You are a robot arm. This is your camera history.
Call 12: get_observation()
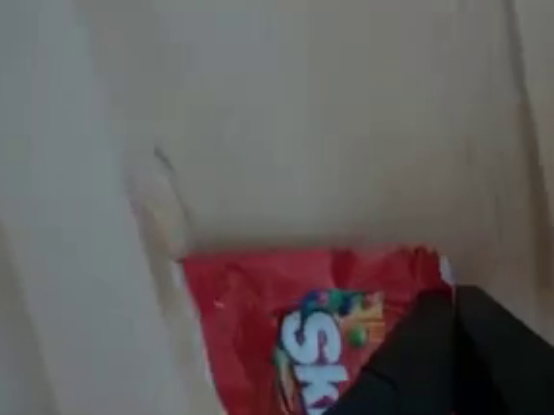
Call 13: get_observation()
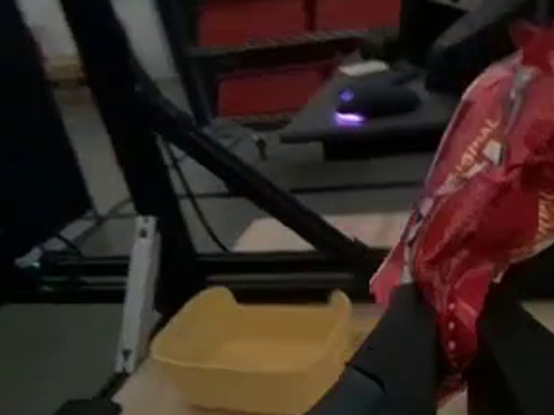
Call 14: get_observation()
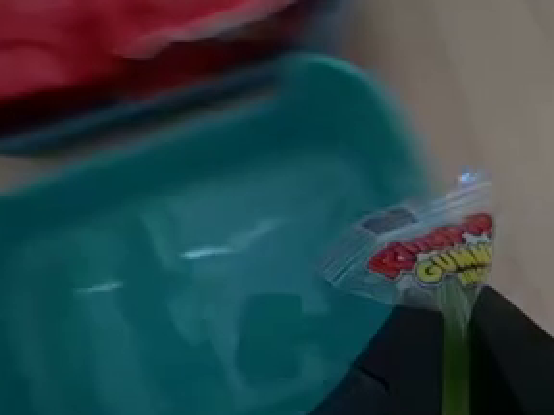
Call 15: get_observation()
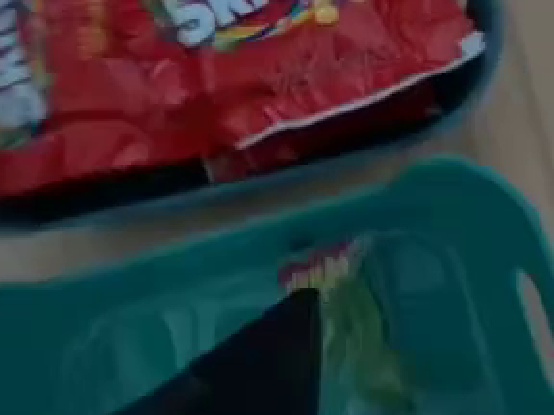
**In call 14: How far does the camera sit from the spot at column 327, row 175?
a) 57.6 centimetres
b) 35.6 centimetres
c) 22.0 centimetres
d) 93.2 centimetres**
c

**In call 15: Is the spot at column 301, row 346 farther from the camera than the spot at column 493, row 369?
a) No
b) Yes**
a

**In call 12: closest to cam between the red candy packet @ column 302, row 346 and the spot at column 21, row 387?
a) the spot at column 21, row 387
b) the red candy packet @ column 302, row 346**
b

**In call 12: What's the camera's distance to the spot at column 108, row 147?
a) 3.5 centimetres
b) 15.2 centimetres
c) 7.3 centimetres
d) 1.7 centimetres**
b

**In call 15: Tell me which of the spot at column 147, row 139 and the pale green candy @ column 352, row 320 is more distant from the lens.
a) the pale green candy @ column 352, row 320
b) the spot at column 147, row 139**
a

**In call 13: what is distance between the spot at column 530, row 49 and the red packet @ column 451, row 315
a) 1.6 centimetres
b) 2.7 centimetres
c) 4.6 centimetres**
c

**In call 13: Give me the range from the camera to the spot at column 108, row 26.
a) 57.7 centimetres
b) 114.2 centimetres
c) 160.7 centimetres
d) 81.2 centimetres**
a

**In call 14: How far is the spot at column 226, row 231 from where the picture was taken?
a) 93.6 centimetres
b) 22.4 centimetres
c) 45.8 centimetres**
b

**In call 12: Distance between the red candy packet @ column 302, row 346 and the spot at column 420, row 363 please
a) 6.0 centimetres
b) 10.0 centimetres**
a

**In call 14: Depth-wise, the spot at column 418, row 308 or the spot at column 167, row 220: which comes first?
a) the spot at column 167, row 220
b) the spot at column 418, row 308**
b

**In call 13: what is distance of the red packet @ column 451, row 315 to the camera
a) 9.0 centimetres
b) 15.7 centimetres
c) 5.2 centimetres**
a

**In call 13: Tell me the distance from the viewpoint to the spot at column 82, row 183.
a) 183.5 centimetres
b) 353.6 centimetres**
b

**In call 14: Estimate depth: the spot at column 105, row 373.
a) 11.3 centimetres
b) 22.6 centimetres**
b

